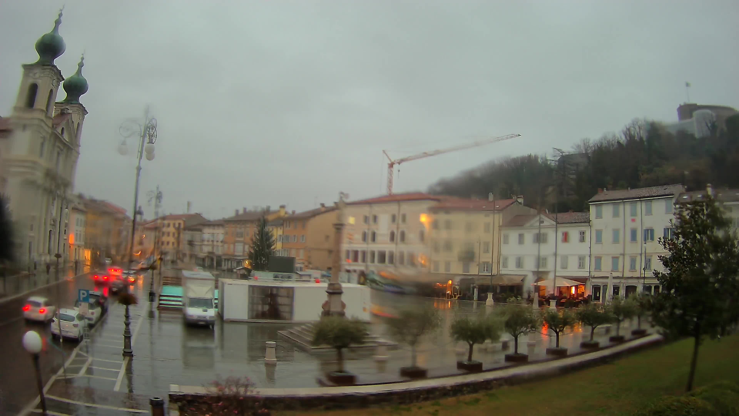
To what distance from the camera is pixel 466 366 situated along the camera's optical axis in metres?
12.4

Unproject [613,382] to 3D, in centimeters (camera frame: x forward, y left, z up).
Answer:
(1179, -627, -450)

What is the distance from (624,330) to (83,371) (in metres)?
19.1

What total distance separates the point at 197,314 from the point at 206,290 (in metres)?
1.55

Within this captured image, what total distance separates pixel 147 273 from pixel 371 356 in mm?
20470

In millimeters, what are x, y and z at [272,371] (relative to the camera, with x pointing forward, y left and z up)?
(12297, 2588, -4395)

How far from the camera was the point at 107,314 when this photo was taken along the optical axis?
20.2 m

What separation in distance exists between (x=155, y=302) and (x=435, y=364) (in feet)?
61.1

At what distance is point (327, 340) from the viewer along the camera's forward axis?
11.4 meters

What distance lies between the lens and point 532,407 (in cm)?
1000

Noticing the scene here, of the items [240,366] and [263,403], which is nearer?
[263,403]

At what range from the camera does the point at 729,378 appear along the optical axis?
10.3 metres

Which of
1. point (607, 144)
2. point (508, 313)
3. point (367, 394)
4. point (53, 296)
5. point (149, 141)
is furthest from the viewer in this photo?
point (607, 144)

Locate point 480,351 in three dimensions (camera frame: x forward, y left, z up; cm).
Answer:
(1584, -384, -496)

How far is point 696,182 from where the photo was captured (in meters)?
15.2

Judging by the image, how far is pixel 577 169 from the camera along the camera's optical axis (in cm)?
1944

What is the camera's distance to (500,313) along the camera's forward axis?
1401 cm

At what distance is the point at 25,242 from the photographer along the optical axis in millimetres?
4340

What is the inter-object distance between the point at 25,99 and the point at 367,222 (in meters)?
11.3

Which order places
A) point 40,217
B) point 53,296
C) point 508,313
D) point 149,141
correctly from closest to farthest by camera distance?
point 40,217, point 53,296, point 149,141, point 508,313

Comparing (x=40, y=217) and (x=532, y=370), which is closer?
(x=40, y=217)

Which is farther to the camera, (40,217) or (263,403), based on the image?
(263,403)

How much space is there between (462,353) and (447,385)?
543cm
